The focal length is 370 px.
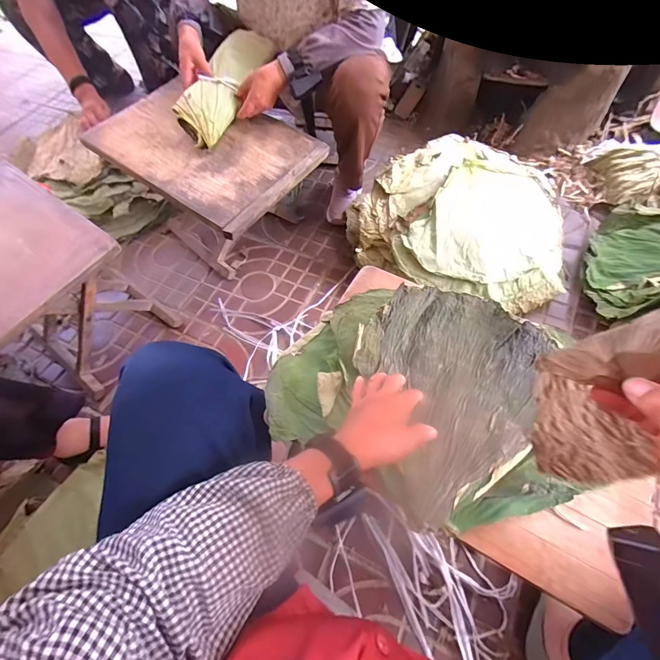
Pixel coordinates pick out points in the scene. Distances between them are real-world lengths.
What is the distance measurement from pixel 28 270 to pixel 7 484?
0.466 metres

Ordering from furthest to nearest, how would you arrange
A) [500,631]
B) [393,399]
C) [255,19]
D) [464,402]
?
[255,19]
[500,631]
[464,402]
[393,399]

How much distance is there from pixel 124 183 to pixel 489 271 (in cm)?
106.1

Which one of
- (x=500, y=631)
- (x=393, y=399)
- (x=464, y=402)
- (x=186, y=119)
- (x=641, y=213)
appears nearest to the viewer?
(x=393, y=399)

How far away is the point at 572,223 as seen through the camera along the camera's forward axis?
1051 mm

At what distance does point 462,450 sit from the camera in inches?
19.04

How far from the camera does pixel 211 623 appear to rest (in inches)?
10.72

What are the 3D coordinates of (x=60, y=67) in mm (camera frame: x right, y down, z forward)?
(-804, -785, 1092)

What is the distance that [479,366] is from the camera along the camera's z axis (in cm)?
53.7

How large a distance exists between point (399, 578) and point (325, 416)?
0.375 m

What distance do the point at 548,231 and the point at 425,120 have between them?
63.9 cm

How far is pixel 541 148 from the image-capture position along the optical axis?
3.757 ft

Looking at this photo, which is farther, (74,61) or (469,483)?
(74,61)

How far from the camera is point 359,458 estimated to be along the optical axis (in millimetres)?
382

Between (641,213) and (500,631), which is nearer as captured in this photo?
(500,631)

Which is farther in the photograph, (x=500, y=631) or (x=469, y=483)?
(x=500, y=631)

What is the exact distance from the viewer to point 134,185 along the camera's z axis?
110.6 cm

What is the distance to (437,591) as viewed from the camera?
2.117ft

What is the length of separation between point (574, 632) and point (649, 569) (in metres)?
0.404

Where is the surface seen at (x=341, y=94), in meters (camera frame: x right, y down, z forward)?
(0.025, -0.497, 0.769)

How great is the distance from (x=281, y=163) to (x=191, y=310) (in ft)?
1.500

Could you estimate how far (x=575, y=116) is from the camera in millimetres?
1065

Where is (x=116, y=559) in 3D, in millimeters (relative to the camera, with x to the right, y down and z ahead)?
(-144, 155, 247)
